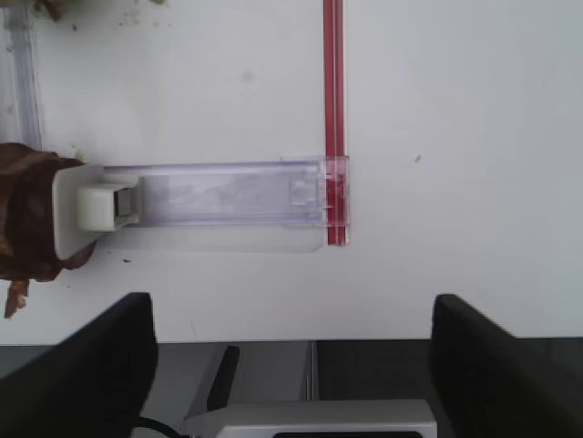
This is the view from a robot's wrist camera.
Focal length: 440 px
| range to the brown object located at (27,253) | 189 mm |
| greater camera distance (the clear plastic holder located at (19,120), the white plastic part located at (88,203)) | the clear plastic holder |
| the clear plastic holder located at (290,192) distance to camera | 243 mm |
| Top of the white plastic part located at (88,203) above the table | 62 mm |
